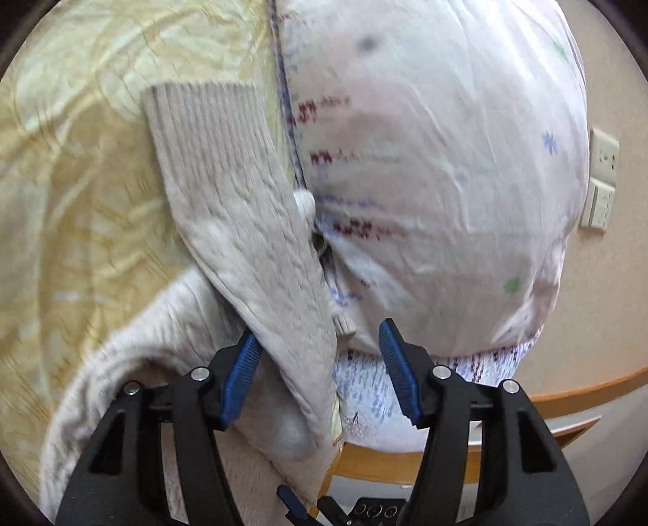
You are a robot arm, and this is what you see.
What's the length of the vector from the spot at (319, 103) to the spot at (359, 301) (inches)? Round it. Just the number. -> 7
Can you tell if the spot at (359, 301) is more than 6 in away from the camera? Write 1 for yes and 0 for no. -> 1
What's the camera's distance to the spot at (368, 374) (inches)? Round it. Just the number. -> 15
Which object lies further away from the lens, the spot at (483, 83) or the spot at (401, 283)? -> spot at (401, 283)
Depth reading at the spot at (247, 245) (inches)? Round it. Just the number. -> 5
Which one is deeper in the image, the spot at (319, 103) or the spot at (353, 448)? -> spot at (353, 448)
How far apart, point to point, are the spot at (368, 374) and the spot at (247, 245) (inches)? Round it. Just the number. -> 13
